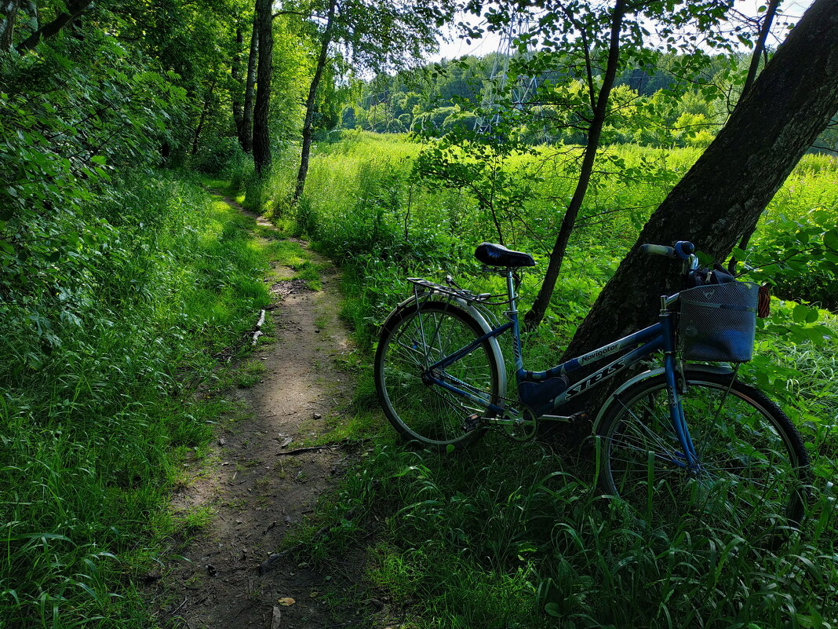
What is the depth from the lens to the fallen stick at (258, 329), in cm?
459.8
